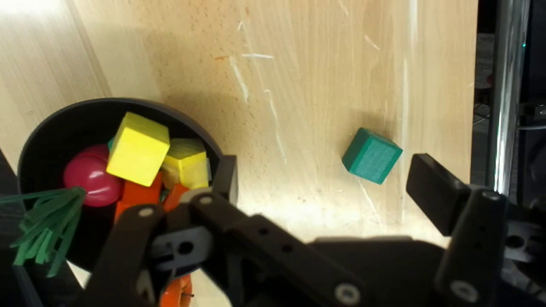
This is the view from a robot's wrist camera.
Q: Picture this frame reflected across its vertical center line. On which side of the green block near (372, 154), left or right, does the yellow block near (184, 160) land?
A: Right.
Q: To slide the green block near (372, 154) away from the centre of the photo, which side of it should I push, left or right?
A: Left.
Q: Which side of the image is free of the yellow block near (184, 160), left or right?
A: Right.
